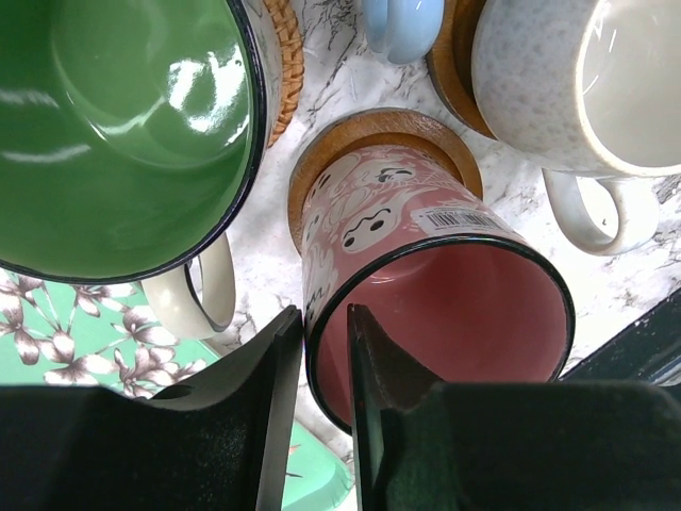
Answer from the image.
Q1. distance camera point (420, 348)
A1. 19.0 centimetres

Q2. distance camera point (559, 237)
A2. 26.3 centimetres

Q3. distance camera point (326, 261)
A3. 14.1 centimetres

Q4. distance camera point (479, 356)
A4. 17.4 centimetres

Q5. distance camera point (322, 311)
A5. 12.3 centimetres

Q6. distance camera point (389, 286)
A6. 23.5 centimetres

